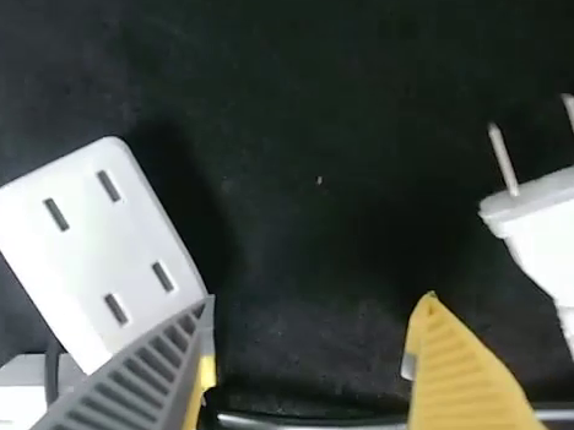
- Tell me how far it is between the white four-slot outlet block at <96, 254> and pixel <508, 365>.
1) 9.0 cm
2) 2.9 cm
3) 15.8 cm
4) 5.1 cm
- 1) 9.0 cm
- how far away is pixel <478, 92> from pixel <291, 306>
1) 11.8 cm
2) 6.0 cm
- 2) 6.0 cm
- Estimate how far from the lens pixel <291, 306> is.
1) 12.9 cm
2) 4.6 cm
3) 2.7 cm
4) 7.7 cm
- 1) 12.9 cm
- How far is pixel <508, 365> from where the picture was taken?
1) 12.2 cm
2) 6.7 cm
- 1) 12.2 cm
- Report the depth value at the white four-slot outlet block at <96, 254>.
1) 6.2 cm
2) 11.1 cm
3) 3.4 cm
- 2) 11.1 cm
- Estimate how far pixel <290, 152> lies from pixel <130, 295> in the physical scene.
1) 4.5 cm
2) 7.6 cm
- 1) 4.5 cm
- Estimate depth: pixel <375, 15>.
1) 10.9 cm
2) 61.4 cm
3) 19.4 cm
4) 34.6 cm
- 1) 10.9 cm
